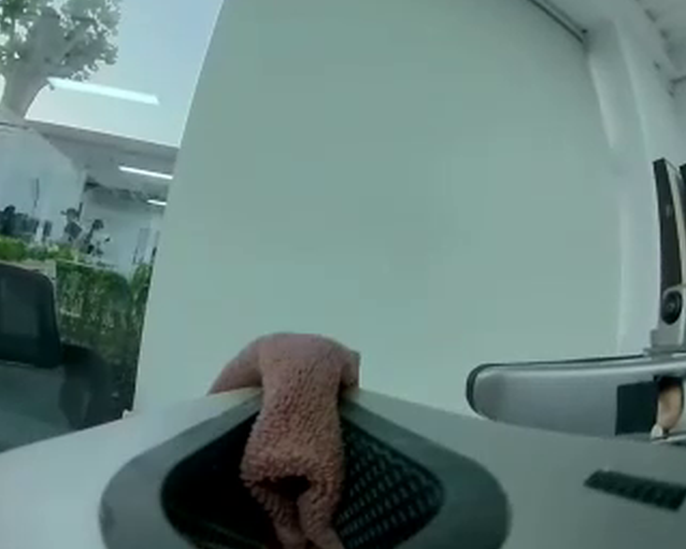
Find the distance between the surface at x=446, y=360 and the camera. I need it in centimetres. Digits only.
89.4
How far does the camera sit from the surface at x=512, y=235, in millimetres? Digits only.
1013
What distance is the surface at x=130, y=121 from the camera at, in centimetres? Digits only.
67.3
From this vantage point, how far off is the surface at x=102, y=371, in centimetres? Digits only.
50.7
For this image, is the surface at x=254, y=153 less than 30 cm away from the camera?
no
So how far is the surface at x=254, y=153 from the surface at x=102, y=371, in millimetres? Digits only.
563
